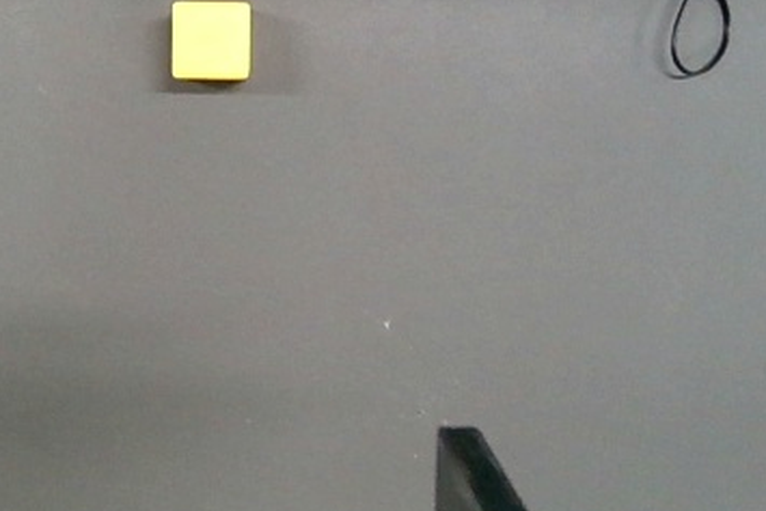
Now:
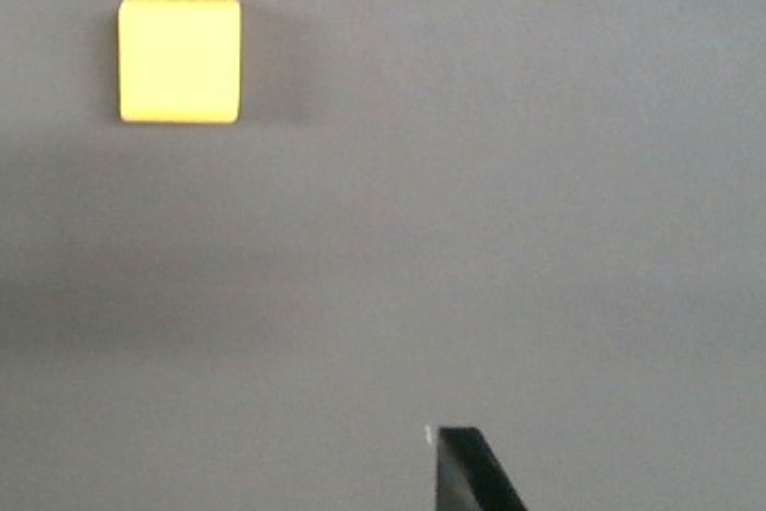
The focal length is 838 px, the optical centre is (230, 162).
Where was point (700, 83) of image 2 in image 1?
[565, 65]
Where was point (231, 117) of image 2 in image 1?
[245, 75]
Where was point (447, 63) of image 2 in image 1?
[391, 52]
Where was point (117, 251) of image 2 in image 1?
[164, 185]
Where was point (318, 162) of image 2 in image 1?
[304, 121]
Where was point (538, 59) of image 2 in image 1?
[452, 49]
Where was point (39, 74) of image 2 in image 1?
[114, 60]
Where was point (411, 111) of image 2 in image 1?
[367, 85]
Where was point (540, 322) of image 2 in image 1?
[465, 238]
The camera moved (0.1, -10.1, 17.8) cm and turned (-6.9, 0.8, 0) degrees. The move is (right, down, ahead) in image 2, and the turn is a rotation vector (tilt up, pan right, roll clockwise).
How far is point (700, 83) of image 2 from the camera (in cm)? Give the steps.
Same point in image 1: (565, 65)
Lens distortion: small
Corrected for the turn = (565, 65) rotated by (6.9, -0.8, 0) degrees = (559, -38)
Disparity in x = 559 - 700 = -141 px
Pixels from centre = 559 - 230 = 329 px
Depth = (focal length * move right - pixels from centre * move ahead) / disparity = (838 * 0.1 - 329 * 17.8) / (-141) = (83.8 - 5856.2) / (-141) = -5772.4 / (-141) = 40.9 cm
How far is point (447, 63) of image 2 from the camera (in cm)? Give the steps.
Same point in image 1: (391, 52)
Lens distortion: small
Corrected for the turn = (391, 52) rotated by (6.9, -0.8, 0) degrees = (383, -52)
Disparity in y = -52 - 63 = -115 px
Pixels from centre = -52 - 162 = -214 px
Depth = (focal length * move down - pixels from centre * move ahead) / disparity = (838 * (-10.1) - (-214) * 17.8) / (-115) = (-8463.8 - (-3809.2)) / (-115) = -4654.6 / (-115) = 40.5 cm
